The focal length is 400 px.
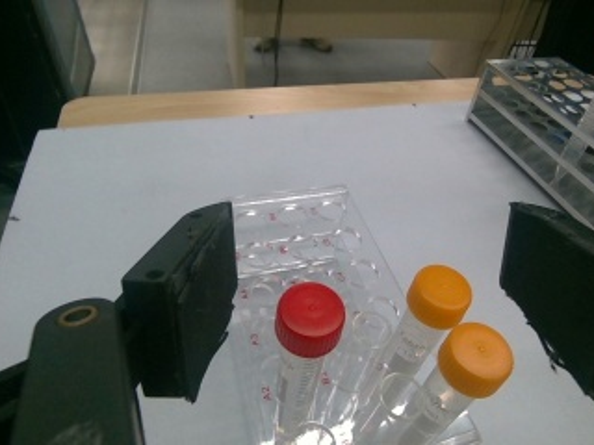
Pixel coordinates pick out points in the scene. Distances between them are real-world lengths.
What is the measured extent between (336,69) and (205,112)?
1.821 metres

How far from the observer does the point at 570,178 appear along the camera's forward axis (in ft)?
1.124

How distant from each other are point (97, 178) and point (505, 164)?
1.280ft

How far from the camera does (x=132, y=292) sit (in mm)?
67

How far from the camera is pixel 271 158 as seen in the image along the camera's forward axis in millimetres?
389

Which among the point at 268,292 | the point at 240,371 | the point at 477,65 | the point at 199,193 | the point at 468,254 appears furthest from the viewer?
the point at 477,65

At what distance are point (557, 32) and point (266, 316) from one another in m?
1.565

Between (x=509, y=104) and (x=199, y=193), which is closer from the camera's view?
(x=199, y=193)

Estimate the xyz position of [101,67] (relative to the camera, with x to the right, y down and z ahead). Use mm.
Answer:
(-933, -744, 2000)

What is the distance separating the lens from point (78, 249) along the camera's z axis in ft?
0.977

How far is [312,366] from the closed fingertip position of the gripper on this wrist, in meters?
0.049

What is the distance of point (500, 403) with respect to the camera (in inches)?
8.98

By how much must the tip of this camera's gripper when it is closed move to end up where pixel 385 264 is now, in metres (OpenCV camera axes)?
(0.029, 0.020, 0.103)

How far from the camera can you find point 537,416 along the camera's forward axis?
223mm

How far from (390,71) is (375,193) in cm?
202.5

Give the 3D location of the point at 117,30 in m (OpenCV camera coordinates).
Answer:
(-1.012, -1.094, 2.364)

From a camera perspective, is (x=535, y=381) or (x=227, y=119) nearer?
(x=535, y=381)

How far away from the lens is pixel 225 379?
0.234m

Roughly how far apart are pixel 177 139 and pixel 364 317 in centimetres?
28.7

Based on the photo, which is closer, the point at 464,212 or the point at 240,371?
the point at 240,371

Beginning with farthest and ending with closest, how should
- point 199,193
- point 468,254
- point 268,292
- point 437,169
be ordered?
point 437,169
point 199,193
point 468,254
point 268,292

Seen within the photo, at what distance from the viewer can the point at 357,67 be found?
2176 mm

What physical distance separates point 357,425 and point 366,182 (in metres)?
0.251

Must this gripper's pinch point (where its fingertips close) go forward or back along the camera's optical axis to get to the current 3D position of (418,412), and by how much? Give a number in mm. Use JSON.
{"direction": "forward", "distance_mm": 36}

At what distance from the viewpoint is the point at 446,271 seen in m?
0.140

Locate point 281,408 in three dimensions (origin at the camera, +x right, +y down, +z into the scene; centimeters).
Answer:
(-0.6, 7.1, 15.5)

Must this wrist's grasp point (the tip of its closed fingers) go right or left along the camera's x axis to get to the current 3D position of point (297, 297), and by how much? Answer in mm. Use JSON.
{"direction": "left", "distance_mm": 18}
